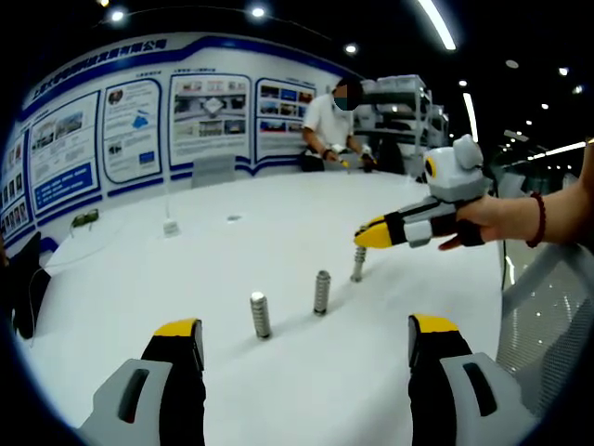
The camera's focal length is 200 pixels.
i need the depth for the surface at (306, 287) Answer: 262 mm.
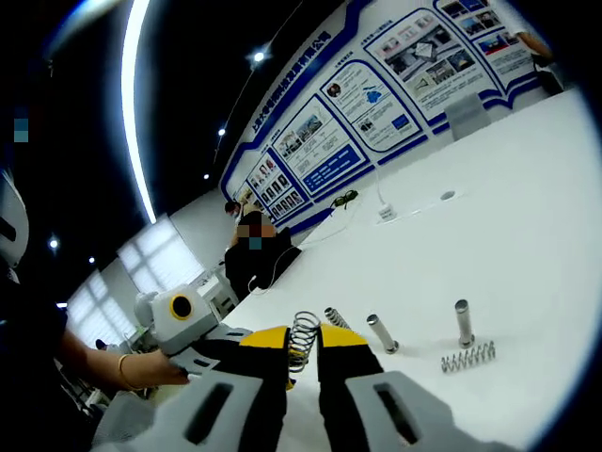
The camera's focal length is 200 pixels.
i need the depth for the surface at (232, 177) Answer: 4102 mm.
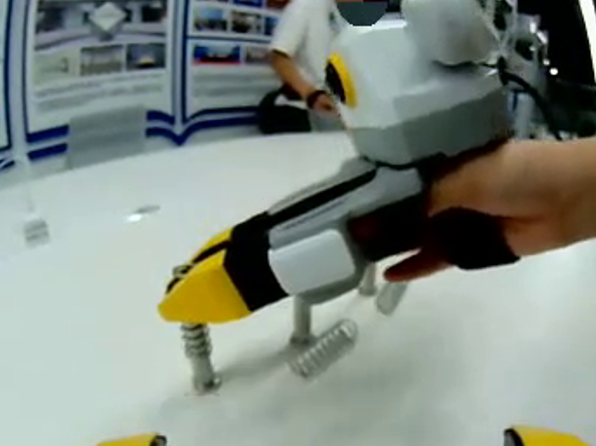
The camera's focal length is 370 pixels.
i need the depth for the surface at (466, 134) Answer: 137 mm.
